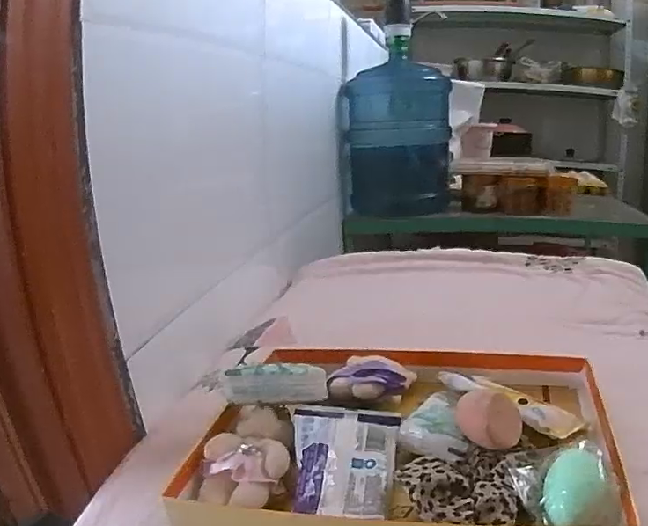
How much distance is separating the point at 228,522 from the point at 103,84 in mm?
371

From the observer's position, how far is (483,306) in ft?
2.214

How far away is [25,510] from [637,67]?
264.2 centimetres

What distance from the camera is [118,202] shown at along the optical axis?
1.540 ft

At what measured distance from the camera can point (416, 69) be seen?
130.7cm

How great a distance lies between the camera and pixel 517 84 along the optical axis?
2196mm

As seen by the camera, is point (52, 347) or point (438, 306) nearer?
point (52, 347)

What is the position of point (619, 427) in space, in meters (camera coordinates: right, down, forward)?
(0.241, 0.130, 0.384)

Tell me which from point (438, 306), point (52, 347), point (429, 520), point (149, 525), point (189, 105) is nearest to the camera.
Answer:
point (429, 520)

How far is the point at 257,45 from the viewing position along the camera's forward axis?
0.791 meters

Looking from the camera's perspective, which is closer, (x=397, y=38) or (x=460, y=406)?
(x=460, y=406)

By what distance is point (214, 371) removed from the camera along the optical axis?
591 millimetres

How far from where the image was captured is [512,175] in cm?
130.2

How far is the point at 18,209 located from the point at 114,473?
0.744 ft

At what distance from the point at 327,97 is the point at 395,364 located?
2.924 ft

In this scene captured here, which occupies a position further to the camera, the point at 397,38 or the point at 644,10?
the point at 644,10

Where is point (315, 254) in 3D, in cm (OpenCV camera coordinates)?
(-1.8, -1.8, 112.5)

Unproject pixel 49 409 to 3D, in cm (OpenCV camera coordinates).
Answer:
(-22.3, 9.7, 38.4)

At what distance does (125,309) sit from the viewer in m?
0.475

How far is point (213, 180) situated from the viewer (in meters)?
0.668

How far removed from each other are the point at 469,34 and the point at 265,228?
2004 millimetres

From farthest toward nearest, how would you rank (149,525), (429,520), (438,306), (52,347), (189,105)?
(438,306), (189,105), (52,347), (149,525), (429,520)

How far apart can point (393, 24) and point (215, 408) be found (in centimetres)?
112.7
